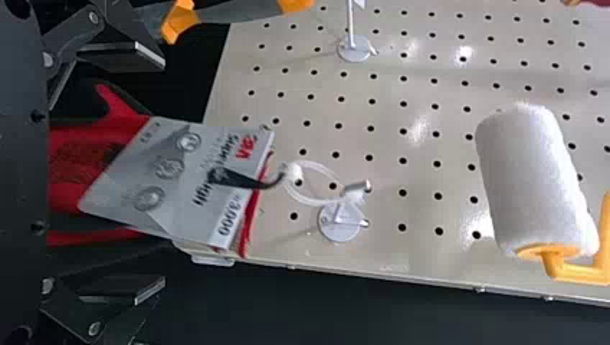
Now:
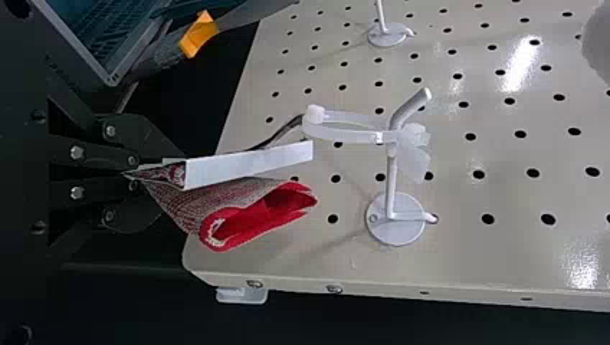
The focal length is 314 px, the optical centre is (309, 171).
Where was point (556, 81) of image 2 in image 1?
[470, 122]
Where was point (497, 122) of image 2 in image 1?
[423, 152]
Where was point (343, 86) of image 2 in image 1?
[311, 96]
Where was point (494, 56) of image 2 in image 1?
[433, 90]
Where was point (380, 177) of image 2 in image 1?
[333, 186]
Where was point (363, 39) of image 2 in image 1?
[333, 49]
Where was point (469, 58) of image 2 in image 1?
[415, 87]
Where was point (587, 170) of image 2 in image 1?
[471, 198]
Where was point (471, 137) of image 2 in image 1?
[403, 161]
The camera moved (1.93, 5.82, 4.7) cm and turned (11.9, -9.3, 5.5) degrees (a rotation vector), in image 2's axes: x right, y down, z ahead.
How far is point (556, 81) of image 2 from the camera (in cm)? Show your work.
In image 1: (470, 122)
Lens distortion: small
Corrected for the turn = (470, 122) rotated by (-11.9, 9.3, -5.5) degrees = (534, 167)
Disparity in y = 167 − 81 = 86 px
Pixels from centre = 167 − 171 = -4 px
Depth = (focal length × move down − pixels from centre × move ahead) / disparity = (314 × 5.82 − (-4) × 4.7) / 86 = (1827.48 − (-18.8)) / 86 = 1846.28 / 86 = 21.5 cm
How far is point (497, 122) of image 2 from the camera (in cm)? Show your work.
In image 1: (423, 152)
Lens distortion: small
Corrected for the turn = (423, 152) rotated by (-11.9, 9.3, -5.5) degrees = (486, 204)
Disparity in y = 204 − 122 = 82 px
Pixels from centre = 204 − 171 = 33 px
Depth = (focal length × move down − pixels from centre × move ahead) / disparity = (314 × 5.82 − 33 × 4.7) / 82 = (1827.48 − 155.1) / 82 = 1672.38 / 82 = 20.4 cm
